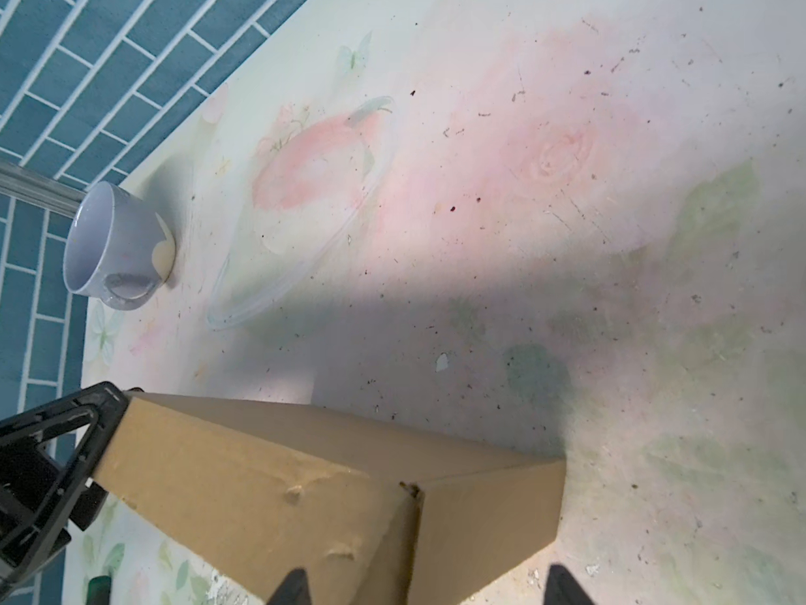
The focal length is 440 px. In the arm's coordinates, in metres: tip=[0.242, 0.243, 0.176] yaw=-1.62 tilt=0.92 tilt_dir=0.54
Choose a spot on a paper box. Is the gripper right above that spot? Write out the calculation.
Paper box: at (407, 513)
Going straight down, the gripper lands at: (609, 513)
Gap right in the picture ≈ -0.018 m
Gap up in the picture ≈ 0.011 m
Picture right, in the arm's axes = (cos(yaw), sin(yaw)) = (cos(-1.62), sin(-1.62)) = (-0.049, -0.999)
Picture up, in the arm's axes = (-sin(yaw), cos(yaw)) = (0.999, -0.049)
Move = gap right * picture right + gap up * picture up = -0.018 * (-0.049, -0.999) + 0.011 * (0.999, -0.049) = (0.012, 0.017) m
Target = tip + move = (0.242, 0.243) + (0.012, 0.017) = (0.254, 0.260) m
Distance to move = sqrt(0.012^2 + 0.017^2) = 0.021 m
Lined up (within 0.02 m)? 0.021 >= 0.02, so no
